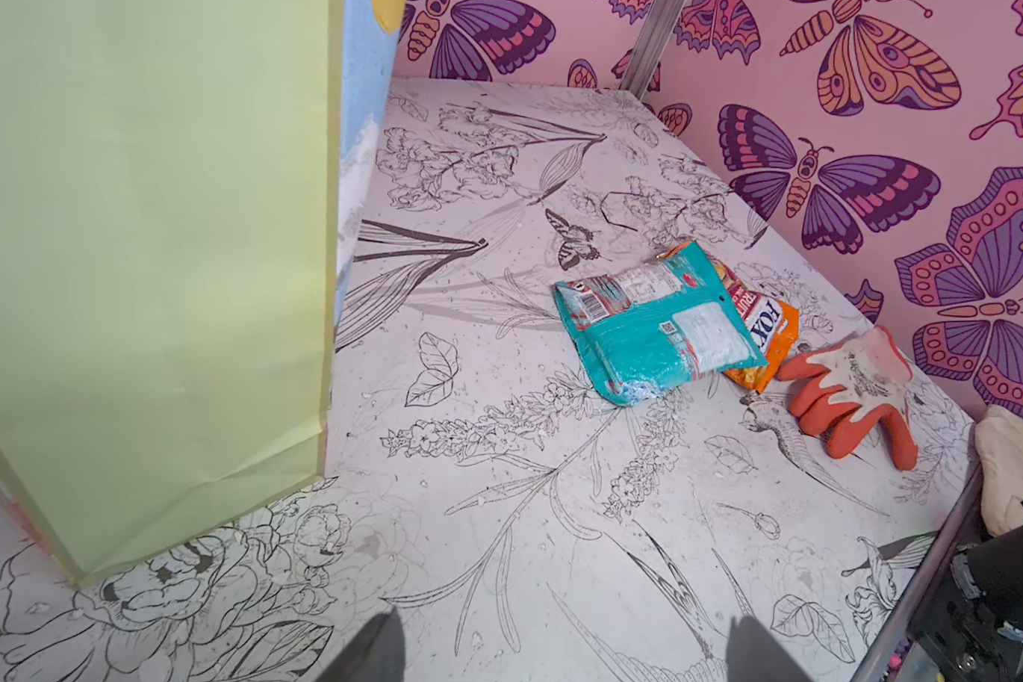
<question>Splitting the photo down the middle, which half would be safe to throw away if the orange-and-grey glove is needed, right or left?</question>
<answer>Left</answer>
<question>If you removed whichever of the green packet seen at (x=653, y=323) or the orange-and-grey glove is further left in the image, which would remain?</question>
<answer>The orange-and-grey glove</answer>
